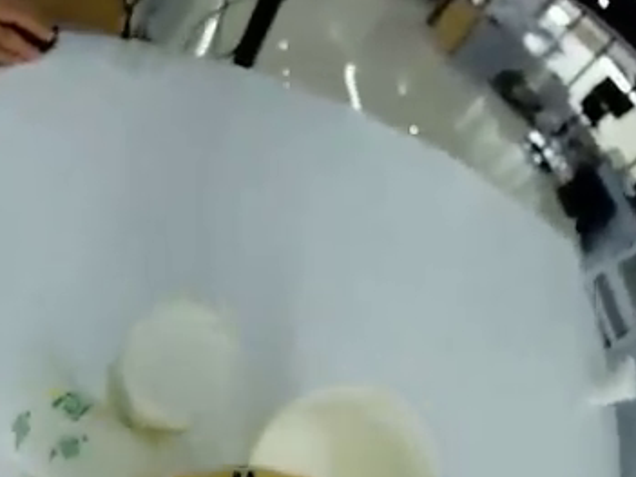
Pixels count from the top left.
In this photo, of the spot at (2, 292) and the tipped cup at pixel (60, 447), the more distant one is the spot at (2, 292).
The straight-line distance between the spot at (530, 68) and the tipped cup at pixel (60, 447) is 537.6 cm.
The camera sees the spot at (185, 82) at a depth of 38.6 cm.
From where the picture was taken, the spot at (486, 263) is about 48.6 cm away.
